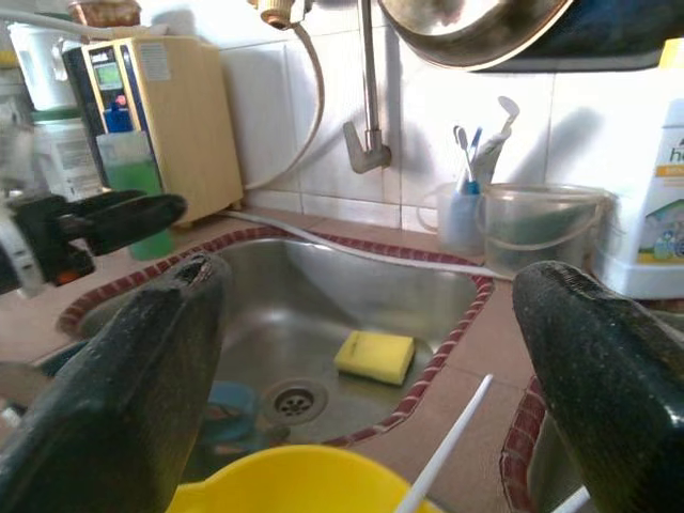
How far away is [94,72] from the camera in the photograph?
645 millimetres

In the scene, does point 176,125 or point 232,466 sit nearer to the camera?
point 232,466

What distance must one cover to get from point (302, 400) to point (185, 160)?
1.282ft

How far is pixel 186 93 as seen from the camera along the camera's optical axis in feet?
2.124

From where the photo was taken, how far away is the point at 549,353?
8.3 centimetres

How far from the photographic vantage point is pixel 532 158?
506 millimetres

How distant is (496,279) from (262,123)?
46.2 centimetres

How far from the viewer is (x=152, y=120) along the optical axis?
1.990 ft

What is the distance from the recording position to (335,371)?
1.949 feet

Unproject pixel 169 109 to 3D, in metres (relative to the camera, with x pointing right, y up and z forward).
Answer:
(-0.247, 0.205, 0.625)

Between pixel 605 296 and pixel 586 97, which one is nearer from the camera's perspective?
pixel 605 296

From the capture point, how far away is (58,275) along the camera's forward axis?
0.269m

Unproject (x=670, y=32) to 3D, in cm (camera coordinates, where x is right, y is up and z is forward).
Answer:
(28.3, 18.7, 37.1)

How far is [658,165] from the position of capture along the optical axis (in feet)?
1.175

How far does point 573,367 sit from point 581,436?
1.2 centimetres

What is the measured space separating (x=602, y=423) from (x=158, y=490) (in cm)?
7.0

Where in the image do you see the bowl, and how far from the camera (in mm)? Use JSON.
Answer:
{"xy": [299, 482], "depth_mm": 188}

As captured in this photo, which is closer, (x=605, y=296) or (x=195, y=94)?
(x=605, y=296)
